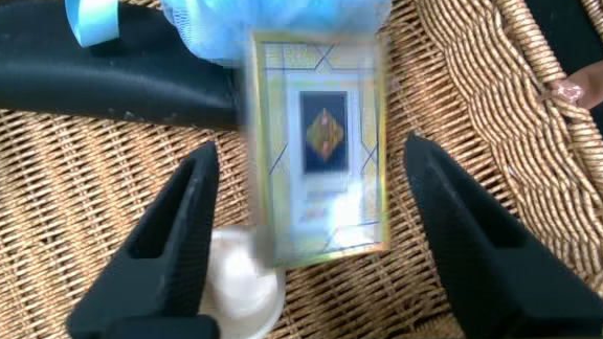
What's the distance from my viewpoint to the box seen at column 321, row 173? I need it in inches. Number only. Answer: 6.1
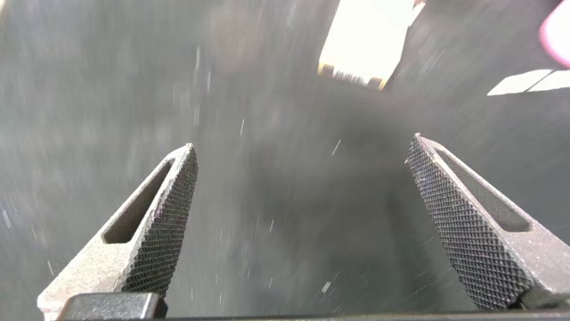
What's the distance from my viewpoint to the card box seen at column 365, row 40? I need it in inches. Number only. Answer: 9.9
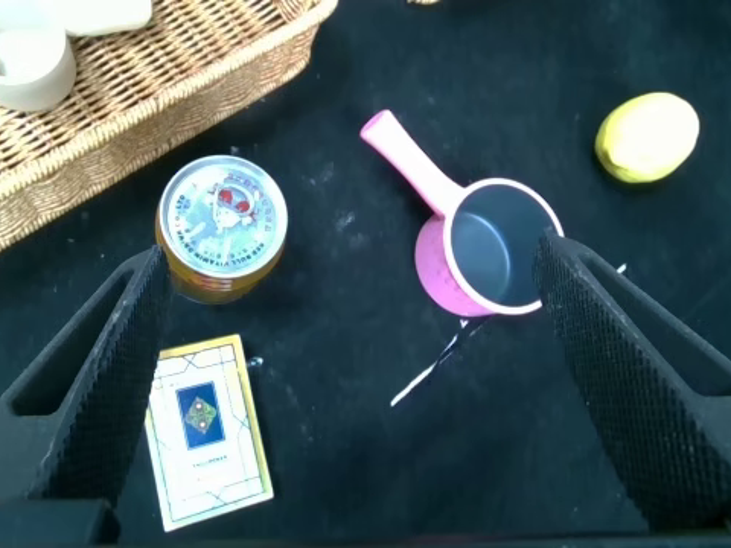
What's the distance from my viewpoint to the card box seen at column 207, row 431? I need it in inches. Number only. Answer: 10.8
